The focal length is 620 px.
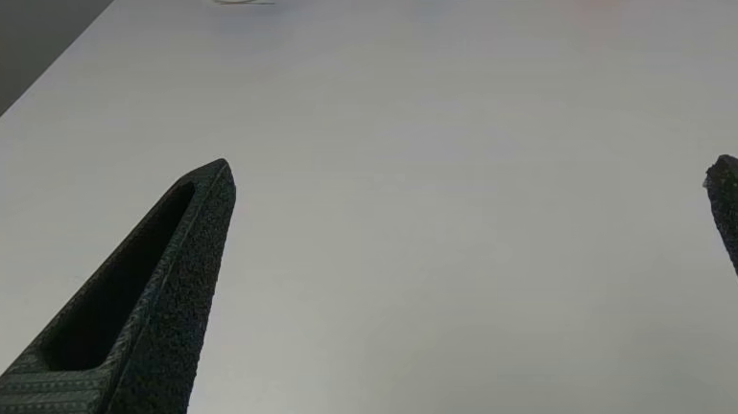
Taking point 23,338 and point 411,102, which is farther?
point 411,102

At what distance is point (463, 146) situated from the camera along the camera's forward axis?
0.351 metres

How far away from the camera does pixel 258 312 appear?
0.277 meters

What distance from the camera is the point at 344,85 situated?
41.2cm

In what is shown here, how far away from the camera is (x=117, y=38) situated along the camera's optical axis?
492mm

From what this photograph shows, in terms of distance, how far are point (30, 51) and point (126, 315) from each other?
891mm

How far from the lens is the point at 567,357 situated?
0.797 feet

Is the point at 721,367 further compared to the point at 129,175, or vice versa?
the point at 129,175

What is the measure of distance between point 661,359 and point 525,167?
13.1cm

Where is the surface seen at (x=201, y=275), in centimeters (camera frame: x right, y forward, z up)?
(-2.7, 10.5, -1.1)

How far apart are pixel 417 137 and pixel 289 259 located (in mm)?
112

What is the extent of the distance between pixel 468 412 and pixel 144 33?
1.308ft

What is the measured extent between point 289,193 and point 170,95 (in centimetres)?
14.0

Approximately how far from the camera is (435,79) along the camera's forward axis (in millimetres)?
408

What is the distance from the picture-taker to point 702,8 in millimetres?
461

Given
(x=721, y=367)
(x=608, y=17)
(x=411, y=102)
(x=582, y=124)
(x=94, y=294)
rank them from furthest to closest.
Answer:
(x=608, y=17)
(x=411, y=102)
(x=582, y=124)
(x=721, y=367)
(x=94, y=294)

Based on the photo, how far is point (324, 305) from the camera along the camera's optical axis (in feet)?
0.907

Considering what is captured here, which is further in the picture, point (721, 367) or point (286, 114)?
point (286, 114)

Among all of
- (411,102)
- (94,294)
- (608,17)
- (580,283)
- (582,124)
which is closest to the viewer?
(94,294)

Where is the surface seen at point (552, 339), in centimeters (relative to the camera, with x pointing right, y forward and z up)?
(7.6, 25.0, -5.5)

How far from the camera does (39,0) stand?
790mm

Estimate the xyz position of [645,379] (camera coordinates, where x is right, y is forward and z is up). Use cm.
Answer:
(10.8, 23.2, -6.7)

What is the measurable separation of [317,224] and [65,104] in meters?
0.217
